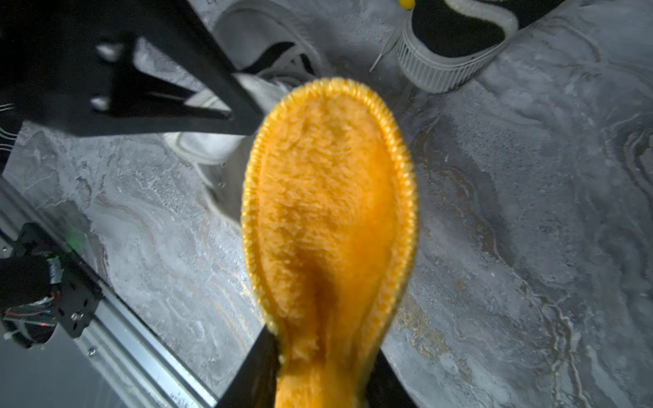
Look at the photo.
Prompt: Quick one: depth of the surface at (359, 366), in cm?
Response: 6.6 cm

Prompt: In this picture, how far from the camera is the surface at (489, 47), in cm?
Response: 17.5 cm

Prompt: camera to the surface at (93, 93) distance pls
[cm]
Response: 8.6 cm

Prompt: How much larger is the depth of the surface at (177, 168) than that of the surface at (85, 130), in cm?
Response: 20.3 cm

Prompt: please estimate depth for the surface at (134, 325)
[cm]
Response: 29.9 cm

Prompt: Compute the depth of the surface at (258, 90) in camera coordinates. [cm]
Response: 11.9 cm

